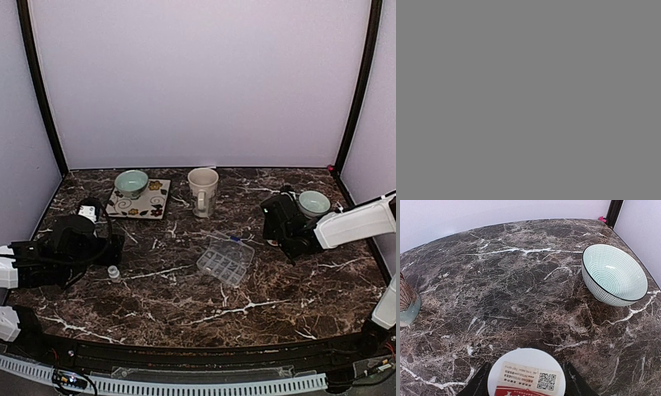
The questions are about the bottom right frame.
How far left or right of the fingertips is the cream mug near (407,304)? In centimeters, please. 19.7 cm to the left
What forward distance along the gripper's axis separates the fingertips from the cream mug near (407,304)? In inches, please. around 3.5 in
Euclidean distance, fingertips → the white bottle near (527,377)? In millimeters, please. around 36 mm
